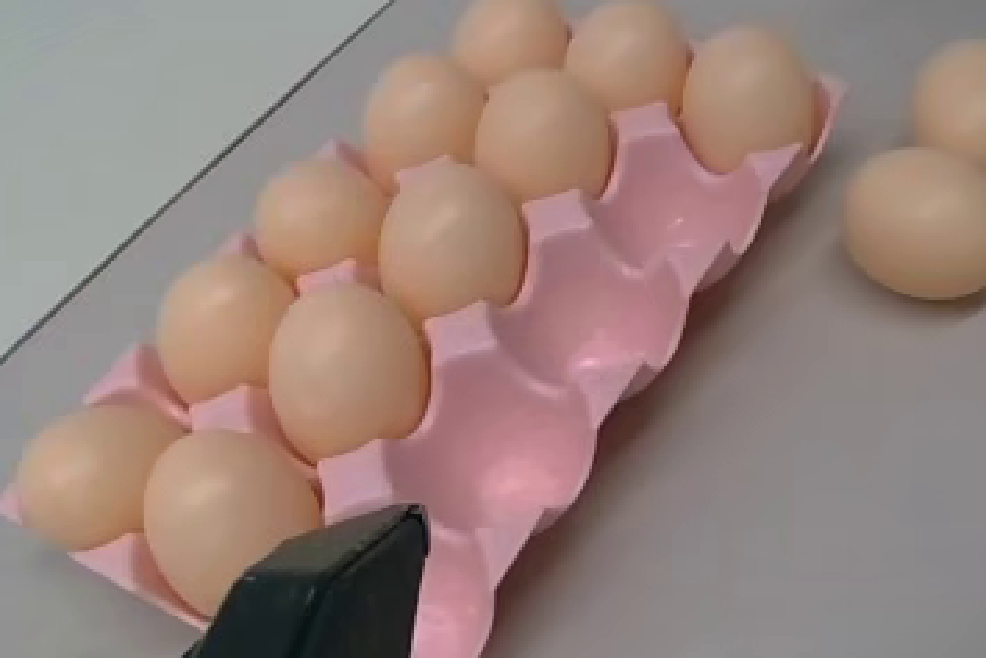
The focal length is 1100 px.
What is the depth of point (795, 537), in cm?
25.9
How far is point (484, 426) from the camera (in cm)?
26.8
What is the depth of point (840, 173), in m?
0.33
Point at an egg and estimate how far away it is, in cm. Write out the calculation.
Location: (229, 498)
Opposite edges: (156, 560), (283, 453)
Size in pixels = sqrt((283 - 156)^2 + (560 - 453)^2) = 166 px
Physical size ≈ 3.6 cm
Distance from the camera = focal length * physical size / size in pixels = 1100 * 3.6 / 166 = 23.9 cm
